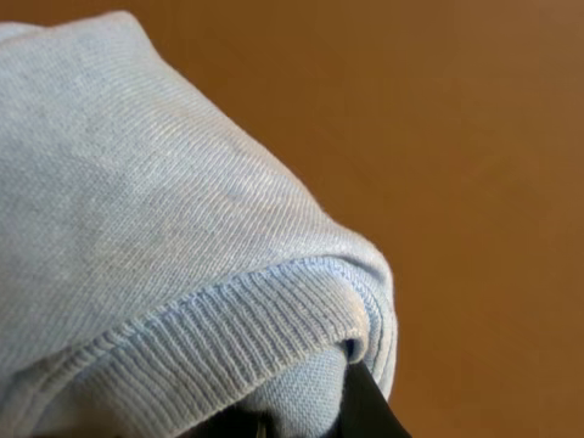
> I want to know how far the spot at pixel <544, 72> is from the camera.
A. 11.1 cm B. 16.4 cm C. 24.4 cm
C
> What's the additional depth of the spot at pixel <524, 142> compared with the spot at pixel <279, 404>?
A. 37.3 cm B. 20.7 cm
B
> I'm checking: the spot at pixel <432, 208> further than 56 cm from the camera?
A. Yes B. No
B
> Okay, how far behind the spot at pixel <522, 307> does the spot at pixel <406, 372> sit?
A. 11.1 cm B. 22.5 cm
A
> Find the distance between the spot at pixel <45, 93> and the camera.
A. 8.4 cm B. 5.2 cm
A
> From the spot at pixel <45, 93>, how far is the spot at pixel <524, 142>?
A. 44.5 cm B. 28.8 cm
B
> Let me check the distance from the spot at pixel <406, 372> to the spot at pixel <279, 404>.
A. 6.3 cm B. 24.2 cm C. 47.4 cm D. 12.3 cm
C
